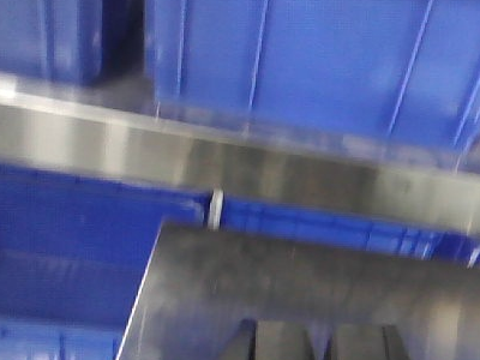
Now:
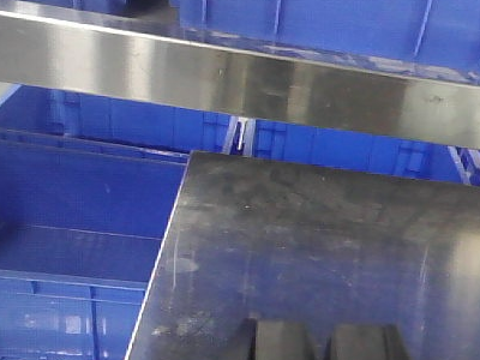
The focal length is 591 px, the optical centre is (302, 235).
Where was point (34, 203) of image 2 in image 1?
[7, 230]
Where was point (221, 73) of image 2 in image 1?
[194, 151]
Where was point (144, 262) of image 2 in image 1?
[118, 296]
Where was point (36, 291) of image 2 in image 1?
[4, 334]
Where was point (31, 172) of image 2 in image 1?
[5, 200]
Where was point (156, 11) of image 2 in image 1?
[131, 78]
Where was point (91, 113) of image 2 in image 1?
hidden
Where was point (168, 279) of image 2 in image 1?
out of view
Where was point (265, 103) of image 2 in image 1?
[237, 181]
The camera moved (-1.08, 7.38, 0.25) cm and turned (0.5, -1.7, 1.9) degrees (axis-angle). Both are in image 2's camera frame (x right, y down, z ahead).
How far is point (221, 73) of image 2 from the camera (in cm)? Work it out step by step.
Same point in image 1: (194, 151)
Lens distortion: small
Corrected for the turn = (194, 151) rotated by (-0.5, 1.7, -1.9) degrees = (210, 160)
Shift in y = 160 - 73 = 87 px
Pixels from centre = 160 - 235 = -75 px
Depth = (focal length × move down - pixels from centre × move ahead) / shift = (591 × 7.38 - (-75) × 0.25) / 87 = (4361.58 - (-18.75)) / 87 = 4380.33 / 87 = 50.3 cm
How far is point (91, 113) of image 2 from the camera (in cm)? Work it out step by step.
Same point in image 1: hidden, so can't triangulate
Estimated depth ≈ 128.4 cm
